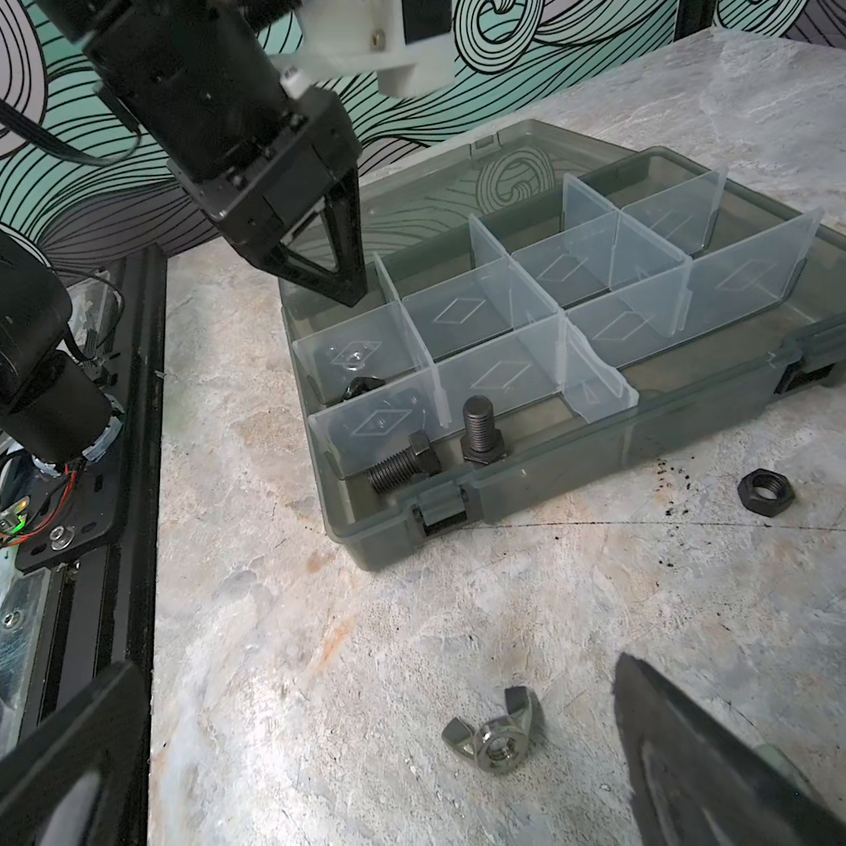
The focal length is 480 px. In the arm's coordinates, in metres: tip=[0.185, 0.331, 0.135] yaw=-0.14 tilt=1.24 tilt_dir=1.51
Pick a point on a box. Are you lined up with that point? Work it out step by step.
Box: at (591, 469)
Where the gripper would land if lowered vertically: (442, 791)
Gap right in the picture: about 0.090 m
Gap up in the picture: about 0.115 m
Picture right, in the arm's axes = (cos(yaw), sin(yaw)) = (cos(-0.14), sin(-0.14)) = (0.990, -0.140)
Picture up, in the arm's axes = (-sin(yaw), cos(yaw)) = (0.140, 0.990)
Move = gap right * picture right + gap up * picture up = 0.090 * (0.990, -0.140) + 0.115 * (0.140, 0.990) = (0.105, 0.101) m
Goal = tip + move = (0.185, 0.331) + (0.105, 0.101) = (0.290, 0.432) m
Length of the move = sqrt(0.105^2 + 0.101^2) = 0.146 m
Lined up (within 0.02 m)? 0.146 >= 0.02, so no
